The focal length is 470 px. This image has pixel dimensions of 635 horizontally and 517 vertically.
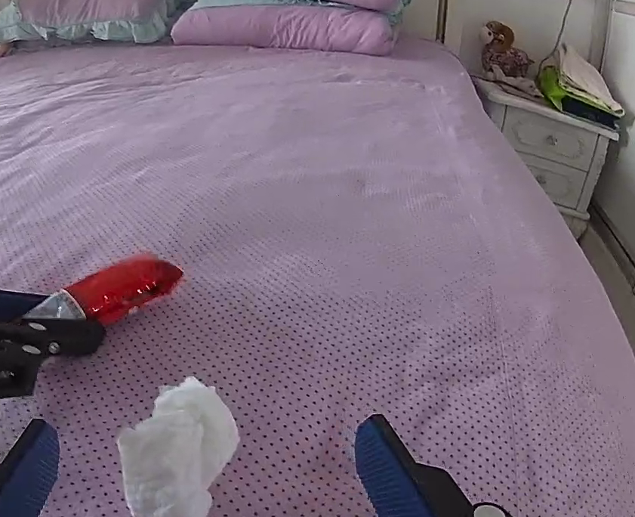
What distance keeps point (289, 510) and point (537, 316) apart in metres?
0.215

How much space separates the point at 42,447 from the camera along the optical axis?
8.7 cm

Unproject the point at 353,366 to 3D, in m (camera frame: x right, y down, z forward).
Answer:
(0.020, 0.055, 0.235)

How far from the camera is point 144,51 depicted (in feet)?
3.541

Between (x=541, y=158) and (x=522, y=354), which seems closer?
(x=522, y=354)

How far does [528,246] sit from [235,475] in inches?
12.25

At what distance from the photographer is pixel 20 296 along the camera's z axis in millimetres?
206

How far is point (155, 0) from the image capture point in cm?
118.4

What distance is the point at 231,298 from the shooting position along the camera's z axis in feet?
0.871

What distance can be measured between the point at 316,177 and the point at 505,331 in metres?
0.226

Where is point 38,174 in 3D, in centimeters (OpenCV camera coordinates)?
(-27.1, -9.1, 39.6)

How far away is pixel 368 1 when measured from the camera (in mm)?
1039

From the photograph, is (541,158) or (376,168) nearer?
(376,168)

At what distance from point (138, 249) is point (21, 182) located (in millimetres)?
196

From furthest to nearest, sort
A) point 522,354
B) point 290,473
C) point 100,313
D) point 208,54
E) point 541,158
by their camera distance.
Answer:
1. point 541,158
2. point 208,54
3. point 522,354
4. point 100,313
5. point 290,473

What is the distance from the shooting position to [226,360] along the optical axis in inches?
8.76

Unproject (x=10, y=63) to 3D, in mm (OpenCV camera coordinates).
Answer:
(-860, -617, 1071)

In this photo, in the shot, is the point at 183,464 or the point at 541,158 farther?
the point at 541,158

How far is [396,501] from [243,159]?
39.9 centimetres

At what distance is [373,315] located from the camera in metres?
0.269

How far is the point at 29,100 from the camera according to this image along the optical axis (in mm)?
681

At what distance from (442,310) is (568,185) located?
4.562ft

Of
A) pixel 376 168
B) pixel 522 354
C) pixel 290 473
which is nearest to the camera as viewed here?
pixel 290 473
